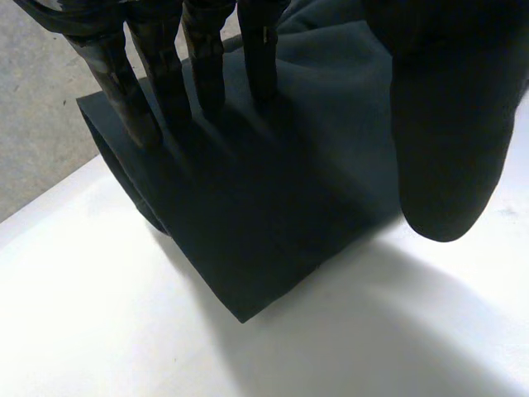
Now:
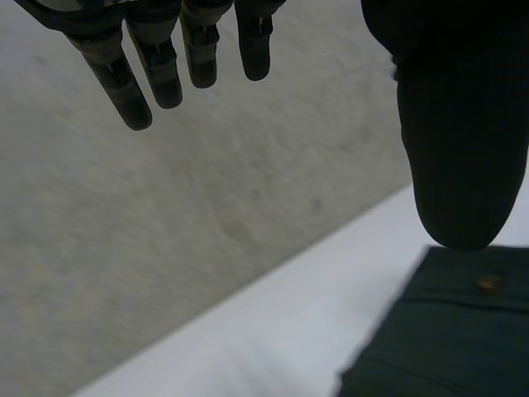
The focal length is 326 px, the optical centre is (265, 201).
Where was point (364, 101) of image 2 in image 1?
out of view
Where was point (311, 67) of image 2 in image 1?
out of view
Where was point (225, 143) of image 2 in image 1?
out of view
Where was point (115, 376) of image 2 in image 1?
[86, 167]
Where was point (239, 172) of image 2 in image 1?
out of view
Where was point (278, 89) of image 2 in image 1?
out of view
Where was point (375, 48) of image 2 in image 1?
out of view
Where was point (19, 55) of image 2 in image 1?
out of view
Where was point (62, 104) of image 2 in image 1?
out of view
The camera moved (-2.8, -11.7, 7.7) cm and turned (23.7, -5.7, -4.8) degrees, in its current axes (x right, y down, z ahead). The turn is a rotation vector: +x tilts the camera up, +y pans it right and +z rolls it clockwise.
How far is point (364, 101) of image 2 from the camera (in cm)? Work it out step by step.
Match in image 1: out of view, so can't triangulate
Depth ≈ 73.3 cm
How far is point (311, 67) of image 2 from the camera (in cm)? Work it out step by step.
Match in image 1: out of view, so can't triangulate
Depth ≈ 67.9 cm
